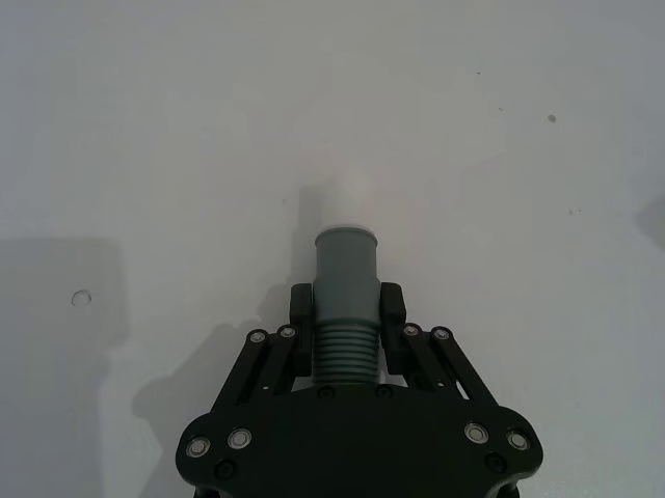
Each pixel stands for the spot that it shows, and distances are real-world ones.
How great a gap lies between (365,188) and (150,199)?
0.280 ft

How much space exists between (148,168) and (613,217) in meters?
0.209

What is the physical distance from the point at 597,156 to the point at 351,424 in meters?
0.192

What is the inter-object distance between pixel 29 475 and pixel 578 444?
176 millimetres

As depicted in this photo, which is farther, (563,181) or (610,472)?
(563,181)

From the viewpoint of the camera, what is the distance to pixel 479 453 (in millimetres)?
92

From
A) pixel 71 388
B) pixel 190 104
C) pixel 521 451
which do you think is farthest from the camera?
pixel 190 104

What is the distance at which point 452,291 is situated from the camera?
15.8 centimetres

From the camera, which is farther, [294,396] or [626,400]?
[626,400]

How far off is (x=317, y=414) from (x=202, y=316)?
6.2 centimetres

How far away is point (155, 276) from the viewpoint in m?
0.146

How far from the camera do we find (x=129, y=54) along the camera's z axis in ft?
0.595

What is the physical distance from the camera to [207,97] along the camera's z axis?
0.584 feet

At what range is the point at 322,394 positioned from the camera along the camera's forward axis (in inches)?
4.18

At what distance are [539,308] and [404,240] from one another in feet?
0.202

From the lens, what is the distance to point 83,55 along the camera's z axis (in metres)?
0.177

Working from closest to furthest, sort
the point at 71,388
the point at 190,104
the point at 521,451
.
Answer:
the point at 521,451 → the point at 71,388 → the point at 190,104

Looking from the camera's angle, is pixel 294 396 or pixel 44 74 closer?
pixel 294 396

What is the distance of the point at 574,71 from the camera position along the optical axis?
22.8 centimetres

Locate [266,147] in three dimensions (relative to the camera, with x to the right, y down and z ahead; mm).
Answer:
(-27, -43, 172)

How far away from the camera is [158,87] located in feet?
0.579

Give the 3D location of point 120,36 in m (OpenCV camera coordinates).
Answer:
(-0.096, -0.098, 0.184)

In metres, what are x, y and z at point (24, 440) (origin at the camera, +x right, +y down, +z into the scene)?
(-0.091, 0.056, 0.120)
